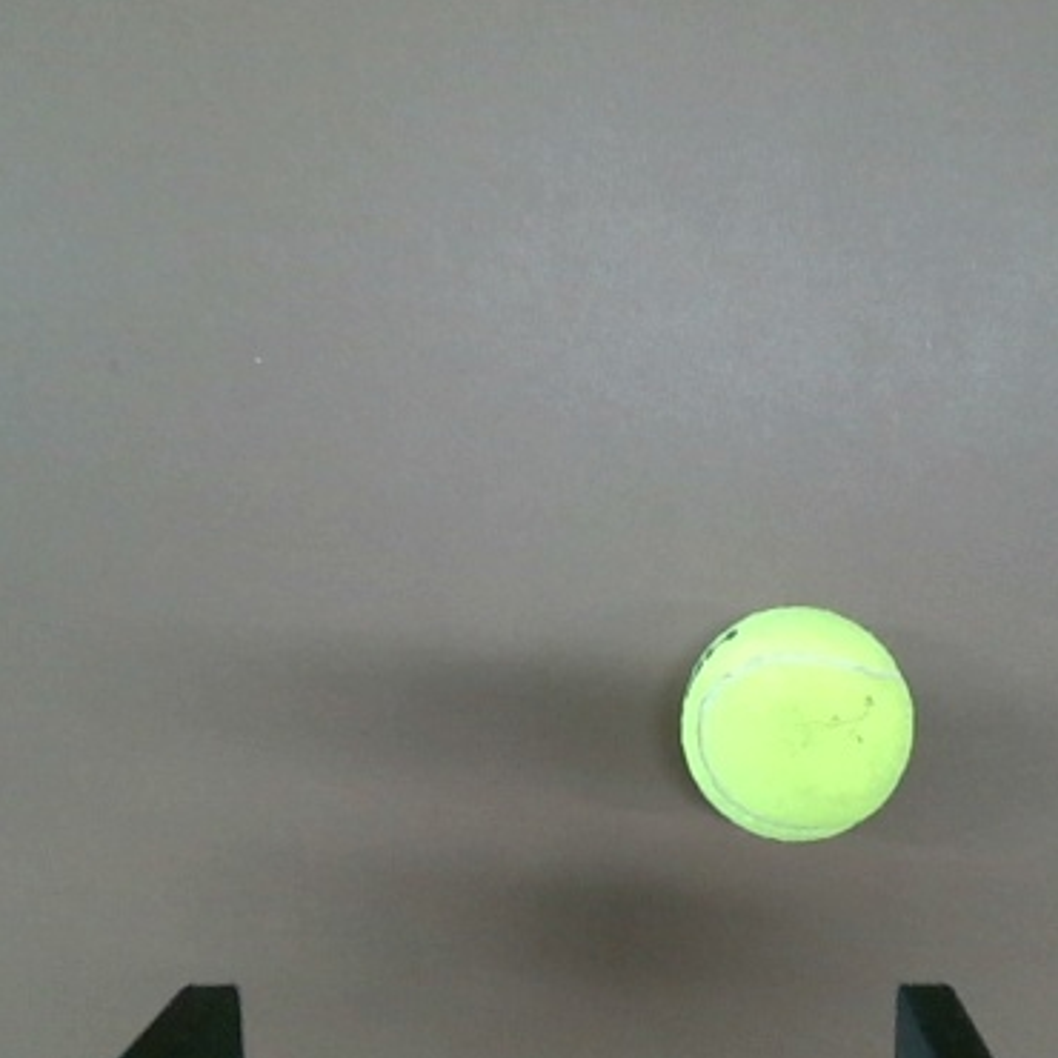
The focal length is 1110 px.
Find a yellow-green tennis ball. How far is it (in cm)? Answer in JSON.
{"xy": [796, 724], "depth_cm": 29.9}
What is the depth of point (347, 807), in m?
0.354
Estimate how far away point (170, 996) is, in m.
0.363
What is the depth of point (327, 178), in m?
0.333
